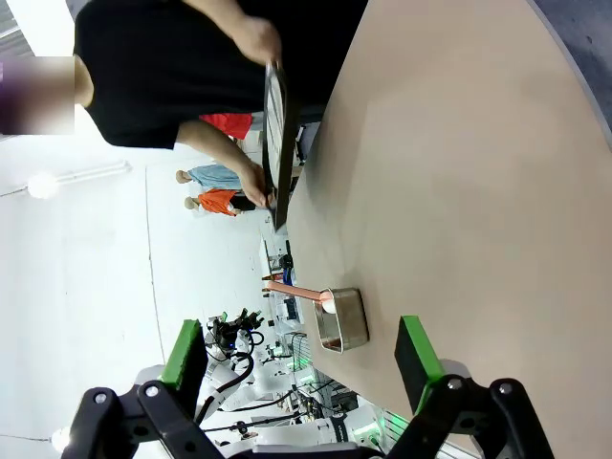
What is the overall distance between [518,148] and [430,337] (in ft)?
0.845

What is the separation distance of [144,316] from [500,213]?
5.355m

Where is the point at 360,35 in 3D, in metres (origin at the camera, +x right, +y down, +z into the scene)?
(0.078, -0.298, 0.457)

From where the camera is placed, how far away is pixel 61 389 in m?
3.868

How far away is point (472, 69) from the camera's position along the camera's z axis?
0.852 ft

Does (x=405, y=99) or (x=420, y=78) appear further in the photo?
(x=405, y=99)

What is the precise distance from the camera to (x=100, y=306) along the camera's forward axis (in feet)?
14.844

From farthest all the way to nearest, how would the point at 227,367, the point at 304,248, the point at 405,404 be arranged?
the point at 227,367
the point at 304,248
the point at 405,404

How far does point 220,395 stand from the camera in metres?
1.160

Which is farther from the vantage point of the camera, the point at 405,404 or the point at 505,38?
the point at 405,404

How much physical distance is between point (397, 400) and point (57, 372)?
5.454m

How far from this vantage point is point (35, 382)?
12.263 ft

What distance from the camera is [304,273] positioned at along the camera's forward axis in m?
1.112

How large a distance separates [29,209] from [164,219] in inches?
97.73

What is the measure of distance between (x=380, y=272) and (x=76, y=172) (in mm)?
6062

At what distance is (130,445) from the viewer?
88 mm

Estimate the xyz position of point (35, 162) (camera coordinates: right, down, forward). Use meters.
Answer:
(-4.324, -1.164, 4.238)

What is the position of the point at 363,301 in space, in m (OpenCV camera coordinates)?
(0.102, 0.121, 0.621)

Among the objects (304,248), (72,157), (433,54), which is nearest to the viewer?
(433,54)

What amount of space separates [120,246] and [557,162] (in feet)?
18.593

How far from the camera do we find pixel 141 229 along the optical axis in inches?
201.55

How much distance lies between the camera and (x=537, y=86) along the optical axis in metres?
0.196

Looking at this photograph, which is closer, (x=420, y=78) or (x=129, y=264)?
(x=420, y=78)
